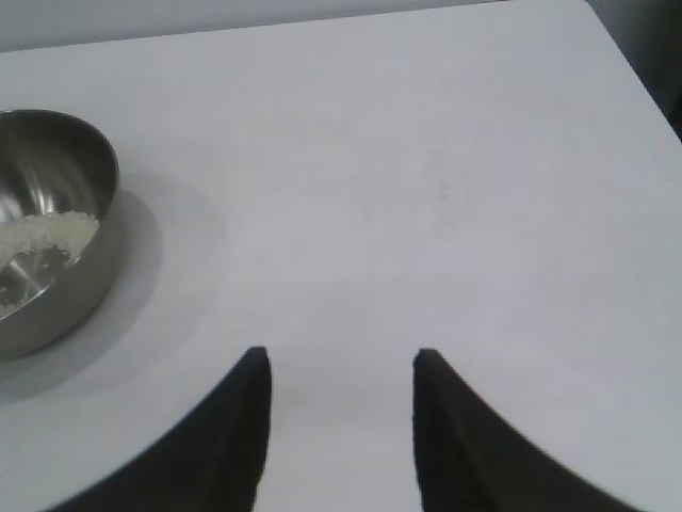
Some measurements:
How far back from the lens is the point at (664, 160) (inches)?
17.3
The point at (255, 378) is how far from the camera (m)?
0.104
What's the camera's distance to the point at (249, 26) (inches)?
26.8
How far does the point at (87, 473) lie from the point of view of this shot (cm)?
32.5
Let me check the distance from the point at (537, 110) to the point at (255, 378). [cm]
45.7
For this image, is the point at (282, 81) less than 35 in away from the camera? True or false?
true
